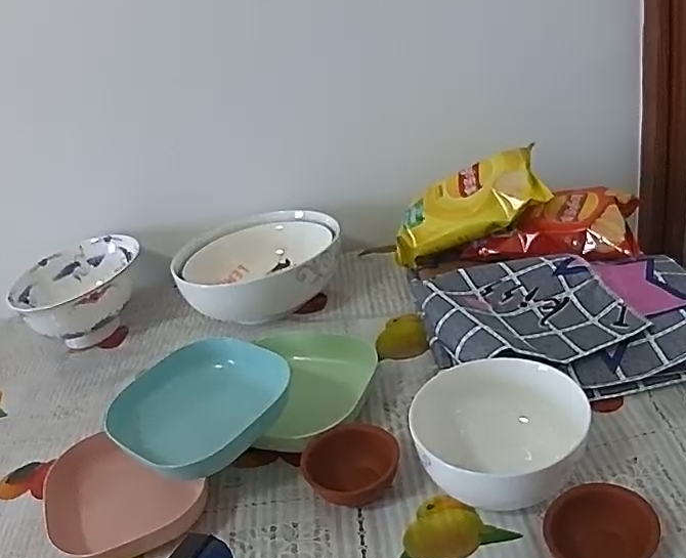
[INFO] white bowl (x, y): x=498, y=432
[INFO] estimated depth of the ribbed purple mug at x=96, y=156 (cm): no ribbed purple mug visible
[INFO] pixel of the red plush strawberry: red plush strawberry not found
